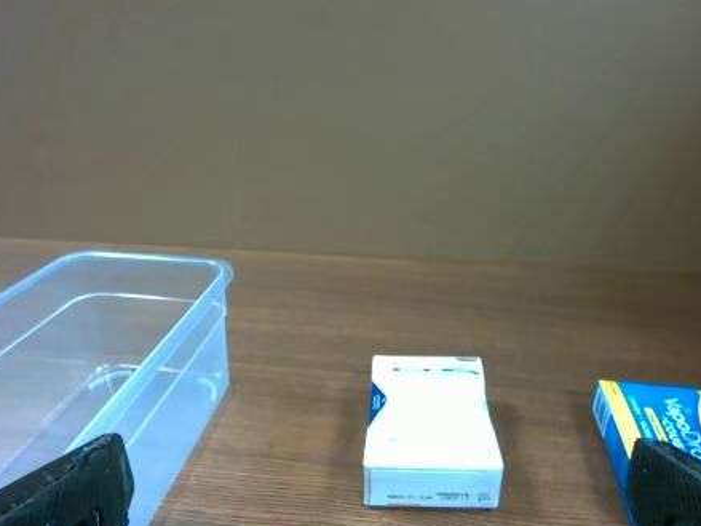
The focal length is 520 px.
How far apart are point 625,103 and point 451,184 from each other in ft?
0.639

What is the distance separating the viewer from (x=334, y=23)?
51.7 centimetres

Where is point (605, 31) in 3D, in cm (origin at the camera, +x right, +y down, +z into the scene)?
(24.6, -22.4, 48.2)

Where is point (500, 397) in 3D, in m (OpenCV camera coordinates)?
(0.117, 0.104, 0.392)

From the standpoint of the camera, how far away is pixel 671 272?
57.9cm

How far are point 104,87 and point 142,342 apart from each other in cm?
31.4

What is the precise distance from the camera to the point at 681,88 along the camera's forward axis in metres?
0.492

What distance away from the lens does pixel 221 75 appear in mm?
557

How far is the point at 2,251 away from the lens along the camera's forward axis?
644 mm

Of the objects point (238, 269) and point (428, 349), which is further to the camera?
point (238, 269)

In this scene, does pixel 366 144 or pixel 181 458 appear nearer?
pixel 181 458

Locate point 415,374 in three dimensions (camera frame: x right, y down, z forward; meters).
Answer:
(0.046, 0.077, 0.355)

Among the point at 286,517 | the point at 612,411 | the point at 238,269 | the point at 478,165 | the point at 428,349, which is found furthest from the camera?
the point at 238,269

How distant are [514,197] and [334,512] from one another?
1.295 feet

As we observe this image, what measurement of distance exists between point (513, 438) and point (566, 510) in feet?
0.204

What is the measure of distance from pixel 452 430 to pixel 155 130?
469 mm

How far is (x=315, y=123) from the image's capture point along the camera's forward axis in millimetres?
564

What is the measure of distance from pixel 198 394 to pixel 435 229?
0.341 m

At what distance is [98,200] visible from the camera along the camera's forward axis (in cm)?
64.3

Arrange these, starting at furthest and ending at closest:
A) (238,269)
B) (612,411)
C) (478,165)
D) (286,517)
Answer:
(238,269) → (478,165) → (612,411) → (286,517)

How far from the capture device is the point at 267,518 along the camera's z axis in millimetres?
299

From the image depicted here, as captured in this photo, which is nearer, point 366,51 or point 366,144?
point 366,51

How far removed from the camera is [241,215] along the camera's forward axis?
62.4 cm
